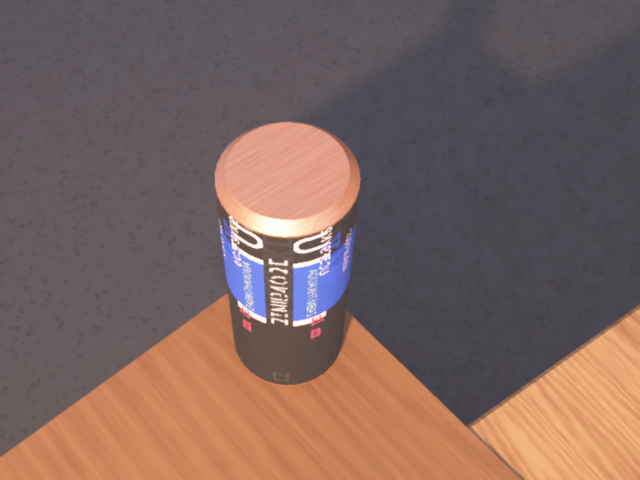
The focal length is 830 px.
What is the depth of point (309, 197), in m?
0.294
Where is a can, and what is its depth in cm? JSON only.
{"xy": [287, 247], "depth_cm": 29.5}
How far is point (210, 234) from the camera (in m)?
1.318
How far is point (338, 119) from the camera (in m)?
1.461
